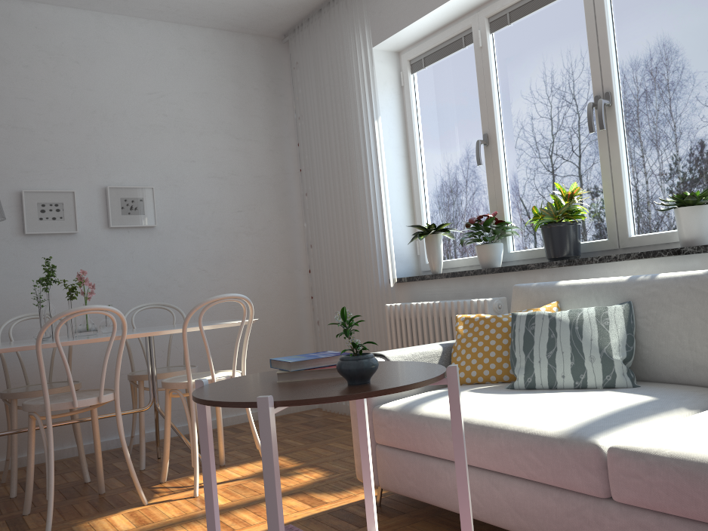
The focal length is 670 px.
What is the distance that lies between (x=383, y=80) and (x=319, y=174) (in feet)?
2.77

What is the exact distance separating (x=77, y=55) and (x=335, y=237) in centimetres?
209

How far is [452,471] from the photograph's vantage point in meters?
2.22

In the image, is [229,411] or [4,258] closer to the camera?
[4,258]

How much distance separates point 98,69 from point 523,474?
12.7ft

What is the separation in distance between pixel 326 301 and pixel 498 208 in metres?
1.58

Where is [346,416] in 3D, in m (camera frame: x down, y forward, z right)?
(1.07, 4.71, -0.06)

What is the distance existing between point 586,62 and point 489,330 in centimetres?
152

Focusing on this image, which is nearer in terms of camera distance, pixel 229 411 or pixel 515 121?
pixel 515 121

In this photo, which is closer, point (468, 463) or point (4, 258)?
point (468, 463)

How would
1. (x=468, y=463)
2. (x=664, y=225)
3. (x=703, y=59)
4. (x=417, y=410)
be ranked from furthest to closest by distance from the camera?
1. (x=664, y=225)
2. (x=703, y=59)
3. (x=417, y=410)
4. (x=468, y=463)

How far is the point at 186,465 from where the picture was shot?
371 cm

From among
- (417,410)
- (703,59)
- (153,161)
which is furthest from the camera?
(153,161)

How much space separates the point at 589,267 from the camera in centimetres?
308

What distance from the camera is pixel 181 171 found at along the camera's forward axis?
4.74 meters

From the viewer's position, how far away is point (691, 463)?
1.54 metres

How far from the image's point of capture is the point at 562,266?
125 inches

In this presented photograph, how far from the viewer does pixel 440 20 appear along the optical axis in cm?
402

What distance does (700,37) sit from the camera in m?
2.86

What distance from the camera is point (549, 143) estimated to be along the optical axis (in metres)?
3.54

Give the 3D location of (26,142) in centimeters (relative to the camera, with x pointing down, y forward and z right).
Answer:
(-78, 420, -206)

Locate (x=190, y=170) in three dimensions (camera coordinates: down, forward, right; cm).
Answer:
(-68, 478, -117)

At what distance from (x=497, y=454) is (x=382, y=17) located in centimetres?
311
